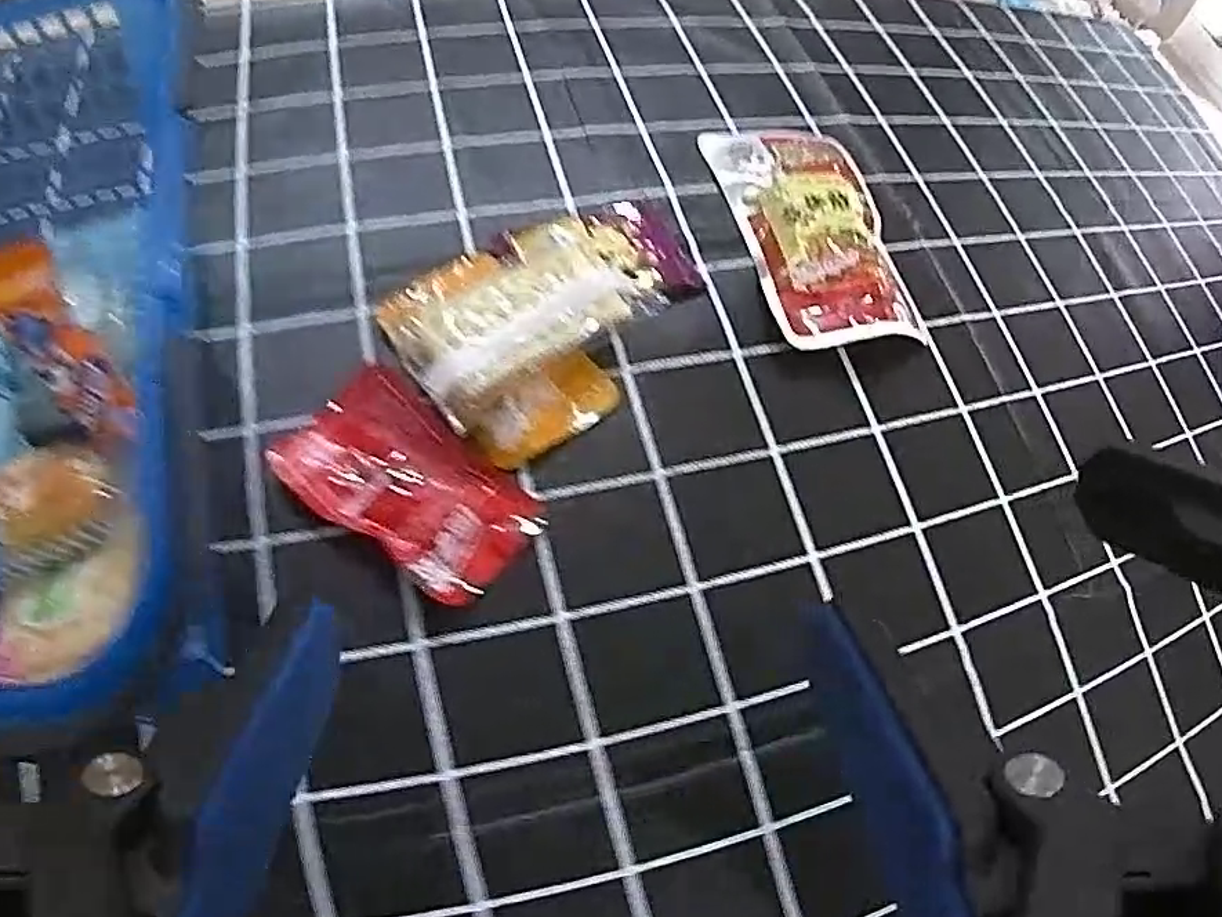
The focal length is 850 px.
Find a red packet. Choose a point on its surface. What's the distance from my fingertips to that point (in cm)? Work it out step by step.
Where the fingertips would meet: at (566, 600), depth ≈ 13.1 cm
Red packet: at (406, 499), depth ≈ 29.5 cm
Ahead = object depth − fingertip depth = 29.5 − 13.1 = 16.4 cm
Right of the fingertips ≈ -5.7 cm
Down from the fingertips ≈ 0.7 cm
Distance = √(ahead² + right² + down²) = √(16.4² + (-5.7)² + 0.7²) = 17.4 cm
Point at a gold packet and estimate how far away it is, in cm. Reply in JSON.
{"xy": [514, 321], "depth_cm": 31.9}
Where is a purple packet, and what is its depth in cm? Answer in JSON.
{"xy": [660, 239], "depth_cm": 37.1}
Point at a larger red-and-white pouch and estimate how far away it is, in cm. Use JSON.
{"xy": [823, 234], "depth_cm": 37.3}
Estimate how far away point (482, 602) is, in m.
0.285
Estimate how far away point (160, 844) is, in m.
0.065
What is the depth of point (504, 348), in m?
0.311
